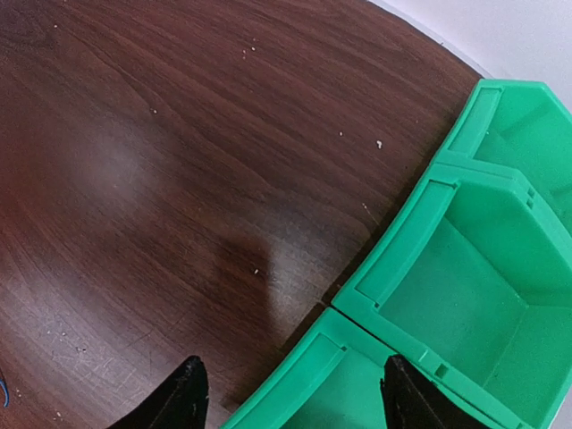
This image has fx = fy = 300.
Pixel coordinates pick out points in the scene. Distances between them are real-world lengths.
| pixel x=93, y=121 → pixel x=423, y=203 length | 263 millimetres |
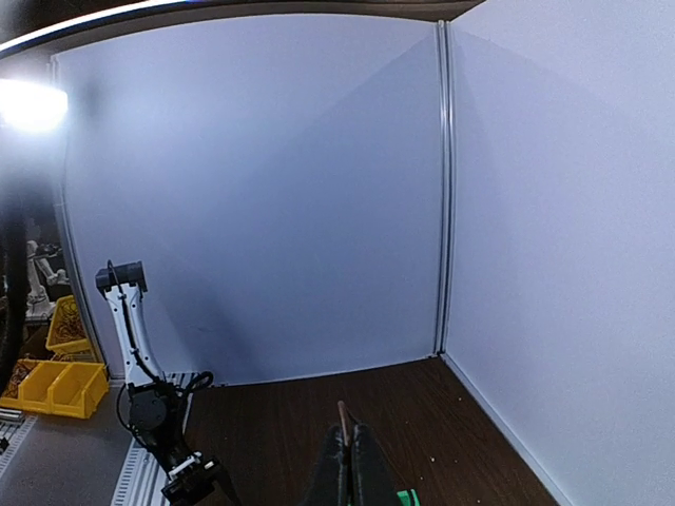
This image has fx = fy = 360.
| pixel x=567, y=256 → pixel x=206, y=400 length | 878 millimetres |
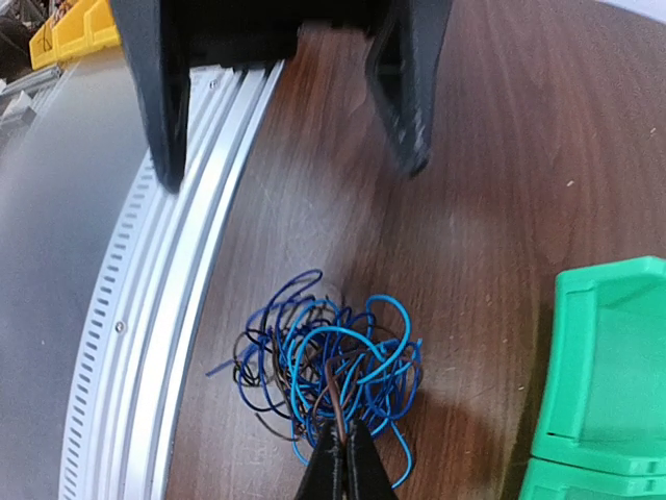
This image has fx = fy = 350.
| pixel x=457, y=179 → pixel x=623, y=376 length | 206 millimetres |
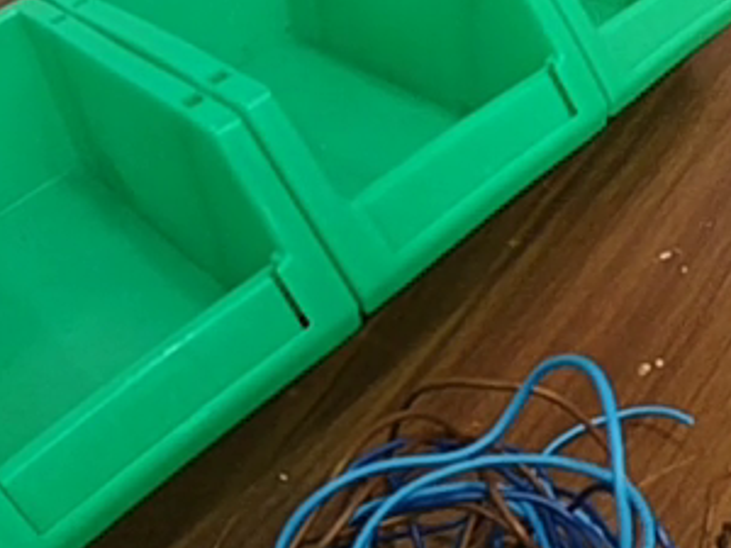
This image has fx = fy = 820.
| pixel x=305, y=437 → pixel x=93, y=320 length | 90 millimetres |
